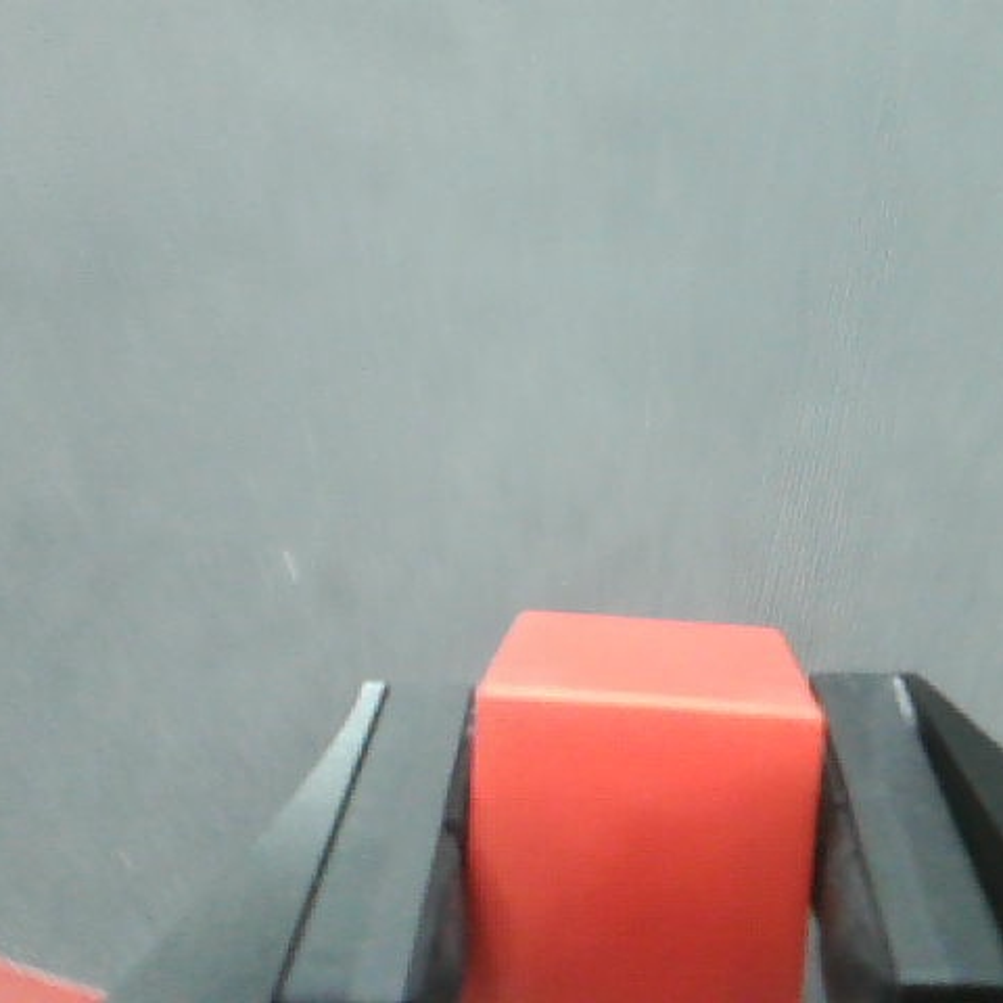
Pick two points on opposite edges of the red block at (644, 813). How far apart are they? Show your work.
True size ≈ 3.2 cm
Edges: (470, 805), (813, 821)
Size in pixels = √((813 − 470)² + (821 − 805)²) = 343 px
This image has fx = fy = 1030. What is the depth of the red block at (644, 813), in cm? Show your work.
Depth = focal length × true size / size in pixels = 1030 × 3.2 / 343 = 9.6 cm
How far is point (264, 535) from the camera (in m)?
0.285
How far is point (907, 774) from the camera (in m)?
0.095
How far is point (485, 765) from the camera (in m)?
0.098
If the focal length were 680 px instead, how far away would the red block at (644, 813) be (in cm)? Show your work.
Depth = focal length × true size / size in pixels = 680 × 3.2 / 343 = 6.3 cm
